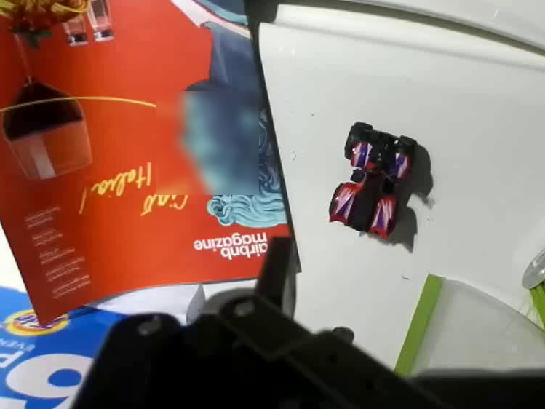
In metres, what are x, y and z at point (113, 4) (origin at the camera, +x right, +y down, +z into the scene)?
(-0.122, -0.156, 0.430)

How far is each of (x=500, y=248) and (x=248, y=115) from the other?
23.4 centimetres

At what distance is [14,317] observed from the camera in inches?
19.73

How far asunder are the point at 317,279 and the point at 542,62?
10.14 inches

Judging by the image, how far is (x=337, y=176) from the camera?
438mm

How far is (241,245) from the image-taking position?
46.5 cm

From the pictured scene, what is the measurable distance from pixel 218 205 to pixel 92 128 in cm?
12.0

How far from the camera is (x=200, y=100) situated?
0.439 m

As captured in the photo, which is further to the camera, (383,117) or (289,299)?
(383,117)

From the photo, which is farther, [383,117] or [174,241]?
[174,241]

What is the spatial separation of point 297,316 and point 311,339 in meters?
0.391

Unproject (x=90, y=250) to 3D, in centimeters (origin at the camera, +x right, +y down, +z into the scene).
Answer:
(-15.7, 4.0, 49.3)

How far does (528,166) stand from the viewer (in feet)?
1.313

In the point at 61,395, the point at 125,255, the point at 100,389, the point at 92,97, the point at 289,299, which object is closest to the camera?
the point at 100,389

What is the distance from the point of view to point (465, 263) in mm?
433

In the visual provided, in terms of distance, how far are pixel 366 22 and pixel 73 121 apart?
0.254 metres

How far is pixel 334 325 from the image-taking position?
1.560ft

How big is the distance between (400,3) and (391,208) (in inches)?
6.34

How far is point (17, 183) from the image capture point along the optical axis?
1.549 ft

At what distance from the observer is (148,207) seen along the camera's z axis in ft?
1.562

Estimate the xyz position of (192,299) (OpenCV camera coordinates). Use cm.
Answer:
(-7.0, 8.4, 49.0)

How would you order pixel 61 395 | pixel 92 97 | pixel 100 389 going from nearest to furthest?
pixel 100 389 → pixel 61 395 → pixel 92 97

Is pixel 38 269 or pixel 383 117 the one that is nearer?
pixel 383 117
